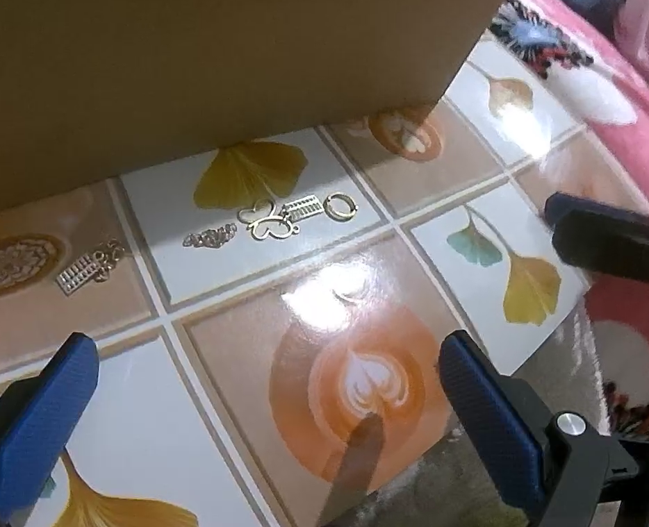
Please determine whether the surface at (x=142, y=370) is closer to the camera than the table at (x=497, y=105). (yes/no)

yes

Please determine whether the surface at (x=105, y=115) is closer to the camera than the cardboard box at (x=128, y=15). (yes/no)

no

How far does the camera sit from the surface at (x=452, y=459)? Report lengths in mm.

135

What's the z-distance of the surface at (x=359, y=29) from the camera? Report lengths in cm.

14.6

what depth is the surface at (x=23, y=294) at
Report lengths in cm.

10.9

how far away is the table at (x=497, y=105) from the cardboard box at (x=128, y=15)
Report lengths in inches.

8.9

